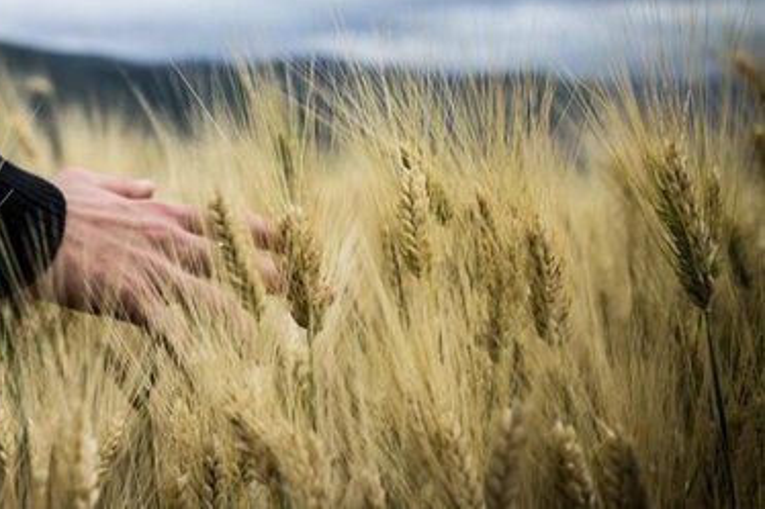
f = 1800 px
length (the wheat ear @ 303,272): 7.4 cm
straight-line distance the wheat stalk @ 694,260 to the wheat ear @ 303,272: 22.7 cm
